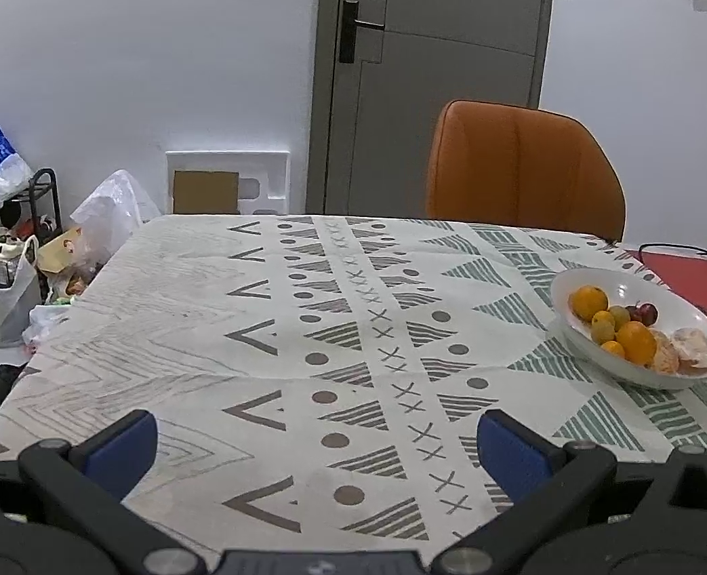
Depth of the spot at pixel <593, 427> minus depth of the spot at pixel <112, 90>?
-1.25 m
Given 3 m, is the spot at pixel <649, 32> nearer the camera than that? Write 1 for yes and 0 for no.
1
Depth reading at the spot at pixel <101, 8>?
1.46 m
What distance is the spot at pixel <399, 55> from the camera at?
1.70 m
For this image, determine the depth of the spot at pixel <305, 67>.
1.68 m
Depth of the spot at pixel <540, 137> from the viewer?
0.98 m
